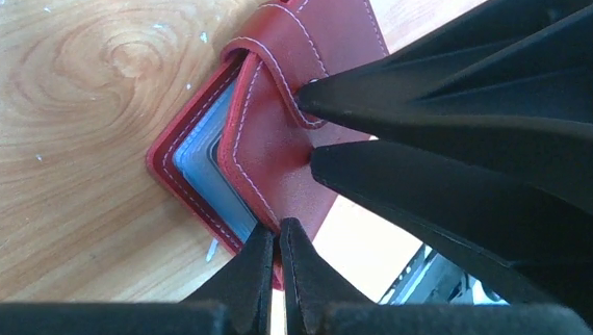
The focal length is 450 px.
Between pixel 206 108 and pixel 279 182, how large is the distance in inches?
1.22

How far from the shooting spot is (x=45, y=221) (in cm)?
10.6

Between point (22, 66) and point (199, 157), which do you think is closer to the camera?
point (22, 66)

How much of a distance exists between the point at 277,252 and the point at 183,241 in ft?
0.110

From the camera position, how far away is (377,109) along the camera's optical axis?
0.390 feet

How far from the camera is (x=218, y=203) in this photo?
0.451ft

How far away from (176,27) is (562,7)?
10.6cm

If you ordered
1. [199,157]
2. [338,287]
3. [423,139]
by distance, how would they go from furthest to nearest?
1. [199,157]
2. [423,139]
3. [338,287]

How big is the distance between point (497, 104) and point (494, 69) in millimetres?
10

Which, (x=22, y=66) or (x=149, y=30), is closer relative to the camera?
(x=22, y=66)

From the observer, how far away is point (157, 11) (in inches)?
4.86

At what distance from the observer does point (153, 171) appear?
0.407 feet

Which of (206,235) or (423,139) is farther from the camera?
(206,235)

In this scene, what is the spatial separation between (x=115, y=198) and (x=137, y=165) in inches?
0.42

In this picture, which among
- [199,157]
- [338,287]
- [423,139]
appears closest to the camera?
[338,287]

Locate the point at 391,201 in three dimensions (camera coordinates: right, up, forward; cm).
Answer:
(2.8, -1.0, 13.4)

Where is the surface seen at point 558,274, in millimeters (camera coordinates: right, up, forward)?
(63, -26, 109)

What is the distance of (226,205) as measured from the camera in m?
0.139

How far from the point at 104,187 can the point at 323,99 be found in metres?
0.065

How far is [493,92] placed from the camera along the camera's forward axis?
114mm

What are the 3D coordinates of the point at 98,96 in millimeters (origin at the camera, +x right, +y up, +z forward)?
(-51, 18, 113)

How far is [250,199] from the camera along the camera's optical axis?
4.86 inches

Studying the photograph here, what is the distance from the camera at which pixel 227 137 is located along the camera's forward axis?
0.383 feet
